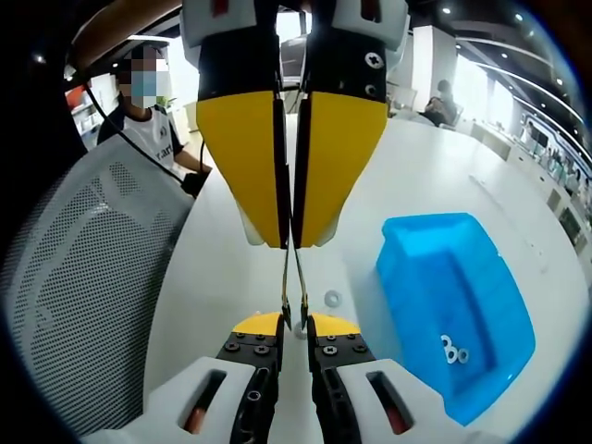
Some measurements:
estimated depth of point 427,320: 87 mm
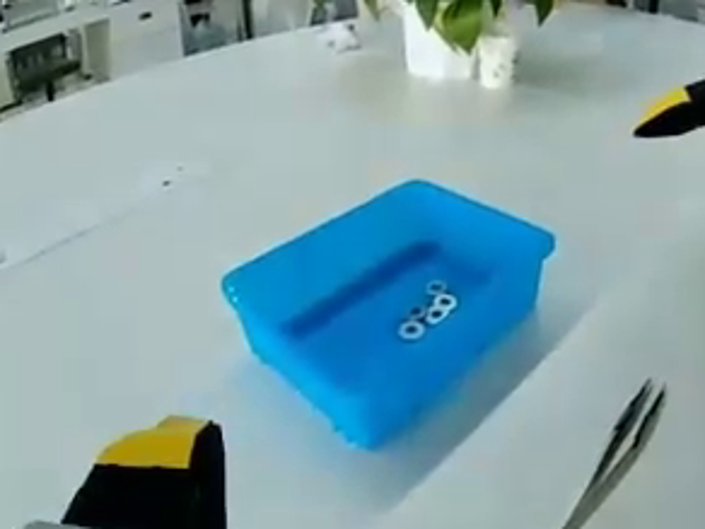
estimated depth of point 621,269: 334 mm
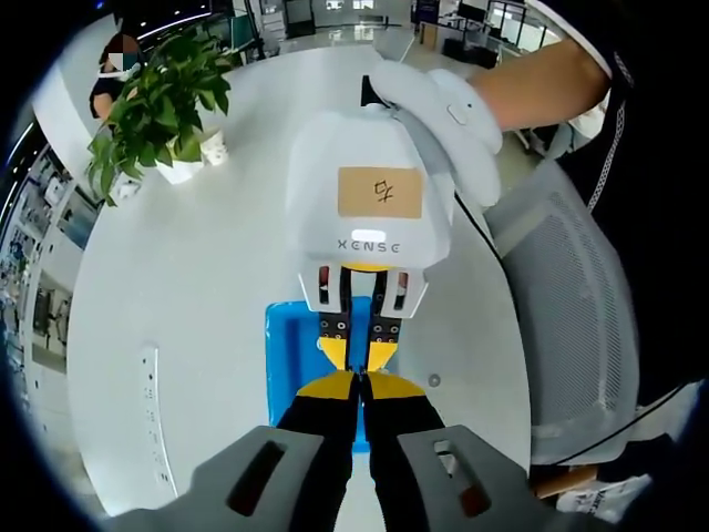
estimated depth of point 473,344: 269 mm
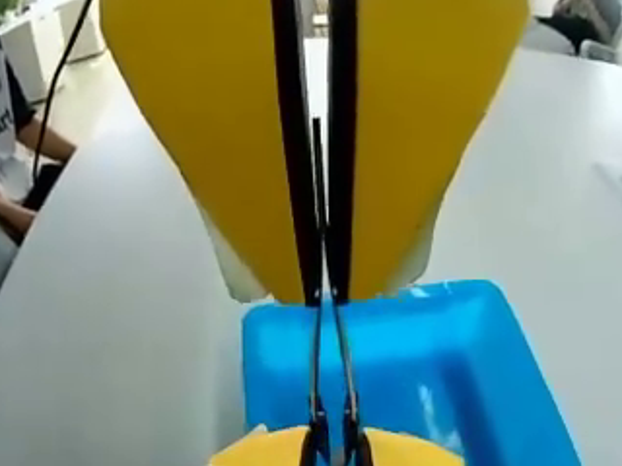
estimated depth of point 113,288: 257 mm
